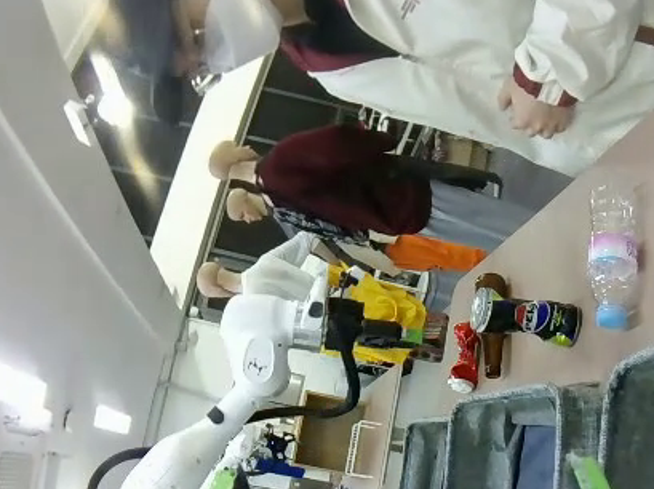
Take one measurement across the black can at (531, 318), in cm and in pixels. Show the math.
True size: about 13.7 cm
Edges: (471, 309), (579, 326)
Size in pixels = sqrt((579 - 471)^2 + (326 - 309)^2) = 109 px
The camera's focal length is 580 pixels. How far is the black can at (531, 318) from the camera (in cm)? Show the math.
Depth = focal length * true size / size in pixels = 580 * 13.7 / 109 = 72.9 cm
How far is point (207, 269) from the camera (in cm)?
256.7
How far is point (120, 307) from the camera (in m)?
3.89
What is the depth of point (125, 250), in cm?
377.3
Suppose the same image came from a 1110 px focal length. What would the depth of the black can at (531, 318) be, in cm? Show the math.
Depth = focal length * true size / size in pixels = 1110 * 13.7 / 109 = 139.5 cm
